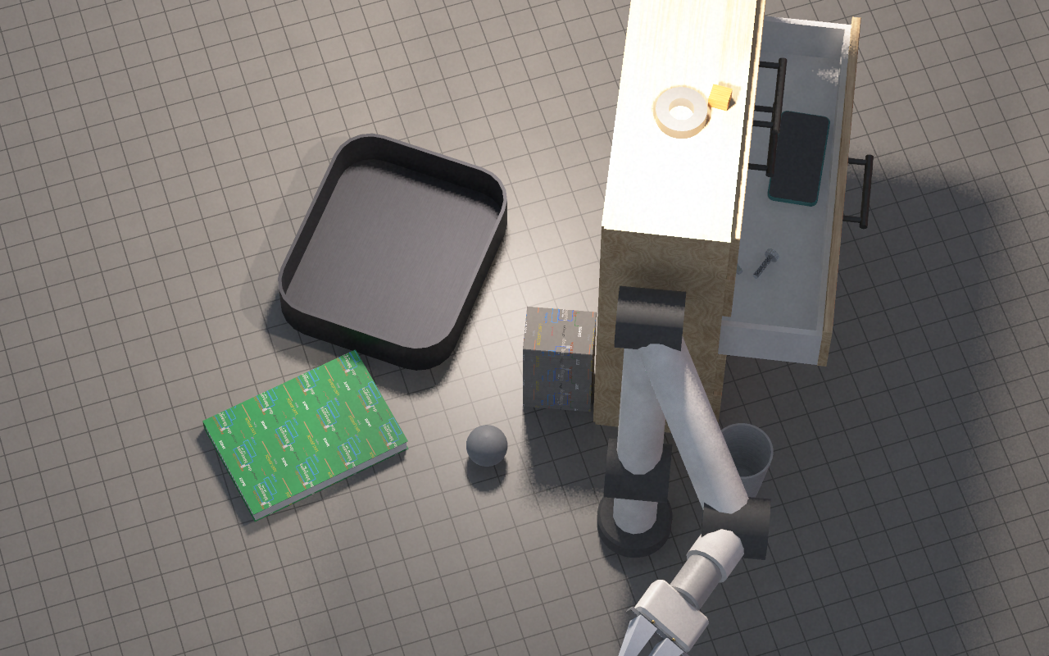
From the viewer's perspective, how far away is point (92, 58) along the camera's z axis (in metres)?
4.84

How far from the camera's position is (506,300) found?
465.1cm

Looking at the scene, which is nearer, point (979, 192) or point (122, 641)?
point (122, 641)

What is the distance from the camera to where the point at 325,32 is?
4860 millimetres

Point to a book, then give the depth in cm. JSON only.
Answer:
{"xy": [305, 435], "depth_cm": 452.5}

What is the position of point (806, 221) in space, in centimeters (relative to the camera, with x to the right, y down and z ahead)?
(37.9, -14.3, 445.2)

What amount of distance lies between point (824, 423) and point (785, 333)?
1.014 feet

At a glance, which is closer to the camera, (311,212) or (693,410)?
(693,410)

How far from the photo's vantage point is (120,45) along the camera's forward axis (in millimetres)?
4849

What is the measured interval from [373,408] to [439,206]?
0.34 metres

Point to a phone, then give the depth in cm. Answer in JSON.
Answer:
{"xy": [799, 158], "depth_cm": 448.9}

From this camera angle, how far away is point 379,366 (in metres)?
4.60

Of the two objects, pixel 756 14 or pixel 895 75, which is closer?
pixel 756 14

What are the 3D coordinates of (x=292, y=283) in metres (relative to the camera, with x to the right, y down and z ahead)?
(-0.327, -0.063, 4.660)

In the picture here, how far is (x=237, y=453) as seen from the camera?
4.51 metres

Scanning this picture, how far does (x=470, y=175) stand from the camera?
4.70 m

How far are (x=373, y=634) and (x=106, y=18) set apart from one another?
3.478ft

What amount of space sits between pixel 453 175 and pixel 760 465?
0.63 m

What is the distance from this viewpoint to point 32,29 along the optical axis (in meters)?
4.86
